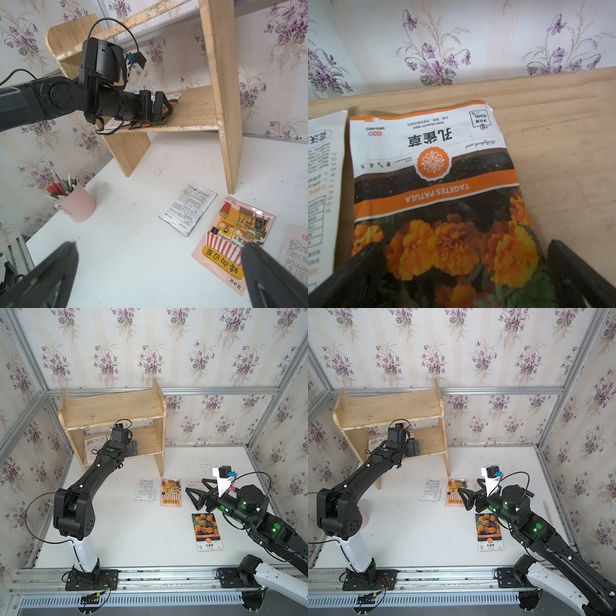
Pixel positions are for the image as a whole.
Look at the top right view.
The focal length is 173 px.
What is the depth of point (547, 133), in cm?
13.4
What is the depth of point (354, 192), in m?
0.106
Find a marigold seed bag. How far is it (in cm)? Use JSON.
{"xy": [436, 165], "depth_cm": 11.4}
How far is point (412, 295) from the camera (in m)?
0.081
